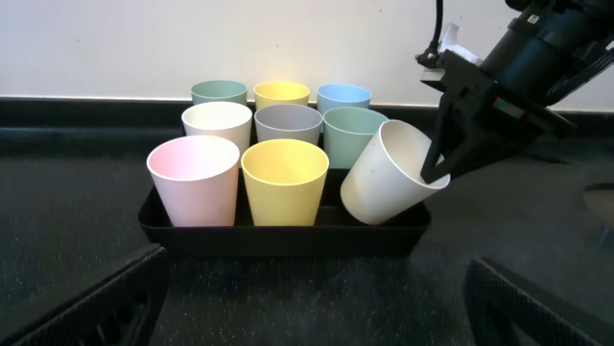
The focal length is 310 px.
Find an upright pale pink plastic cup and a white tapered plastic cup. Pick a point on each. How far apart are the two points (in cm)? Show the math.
Upright pale pink plastic cup: pixel (193, 183), depth ≈ 23.7 cm
White tapered plastic cup: pixel (384, 178), depth ≈ 24.6 cm
Difference across the image ≈ 14.8 cm
Depth difference = 24.6 - 23.7 = 0.9 cm
Total distance = √(difference across the image² + depth difference²) = √(14.8² + 0.9²) = 14.8 cm
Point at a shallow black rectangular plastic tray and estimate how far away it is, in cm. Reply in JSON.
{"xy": [289, 238], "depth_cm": 27.2}
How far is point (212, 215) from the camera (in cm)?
26.7
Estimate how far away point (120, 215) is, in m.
0.329
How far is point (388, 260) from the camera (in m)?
0.294
